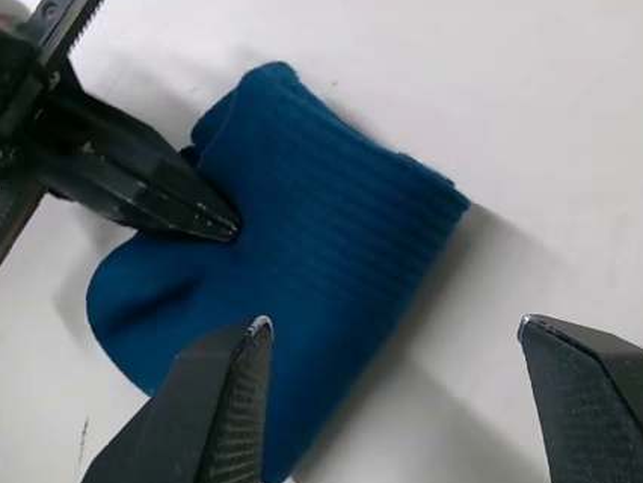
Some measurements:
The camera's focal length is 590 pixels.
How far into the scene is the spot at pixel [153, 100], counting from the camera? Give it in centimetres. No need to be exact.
roughly 27 cm
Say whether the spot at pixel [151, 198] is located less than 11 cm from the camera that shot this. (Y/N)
N
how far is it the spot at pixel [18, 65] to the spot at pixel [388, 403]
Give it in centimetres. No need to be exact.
roughly 14 cm
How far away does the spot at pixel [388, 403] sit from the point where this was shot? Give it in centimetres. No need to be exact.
roughly 14 cm
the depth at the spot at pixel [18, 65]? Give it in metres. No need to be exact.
roughly 0.18 m
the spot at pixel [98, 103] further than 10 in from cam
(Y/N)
N
